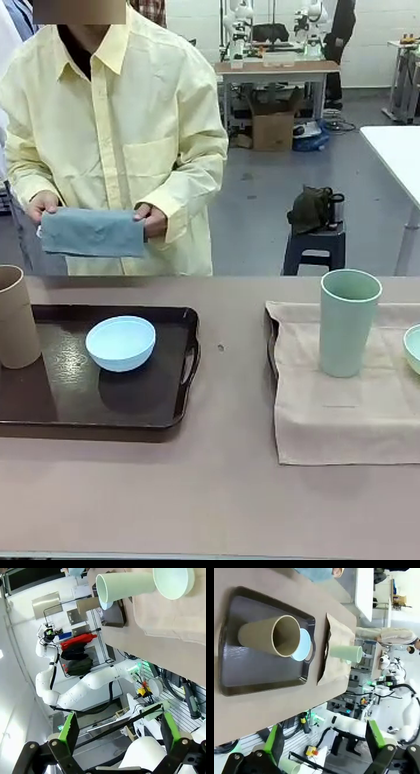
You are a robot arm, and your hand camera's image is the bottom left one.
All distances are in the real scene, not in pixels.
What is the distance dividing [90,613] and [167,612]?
4.230 metres

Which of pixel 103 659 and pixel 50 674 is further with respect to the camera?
pixel 103 659

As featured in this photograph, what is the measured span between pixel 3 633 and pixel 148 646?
3.740 m

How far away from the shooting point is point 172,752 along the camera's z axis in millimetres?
81

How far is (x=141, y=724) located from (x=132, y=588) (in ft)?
3.897

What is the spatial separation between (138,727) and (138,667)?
0.643m

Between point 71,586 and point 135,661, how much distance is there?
376.6 centimetres

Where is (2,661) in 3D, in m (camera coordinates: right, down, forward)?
(-2.162, -0.214, 2.859)

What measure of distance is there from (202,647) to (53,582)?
4.445 metres

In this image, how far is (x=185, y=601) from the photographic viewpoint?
312mm

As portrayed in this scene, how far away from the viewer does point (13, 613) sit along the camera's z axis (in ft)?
12.078

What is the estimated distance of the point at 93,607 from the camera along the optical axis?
88.8cm

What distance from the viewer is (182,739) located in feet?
0.296

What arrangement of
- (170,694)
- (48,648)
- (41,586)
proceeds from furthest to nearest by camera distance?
1. (41,586)
2. (48,648)
3. (170,694)

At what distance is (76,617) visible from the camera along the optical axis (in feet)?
13.870

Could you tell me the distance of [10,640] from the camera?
11.483 ft

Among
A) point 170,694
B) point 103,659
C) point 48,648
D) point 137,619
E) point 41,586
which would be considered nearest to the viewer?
point 137,619

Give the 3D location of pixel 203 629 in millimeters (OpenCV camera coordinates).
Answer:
(214, -90, 279)

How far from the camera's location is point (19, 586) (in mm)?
3412

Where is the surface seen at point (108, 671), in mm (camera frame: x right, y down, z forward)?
(37, 1, 1076)

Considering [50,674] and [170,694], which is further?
[50,674]

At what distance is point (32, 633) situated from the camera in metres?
4.020

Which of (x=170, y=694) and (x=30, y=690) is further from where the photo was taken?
(x=30, y=690)
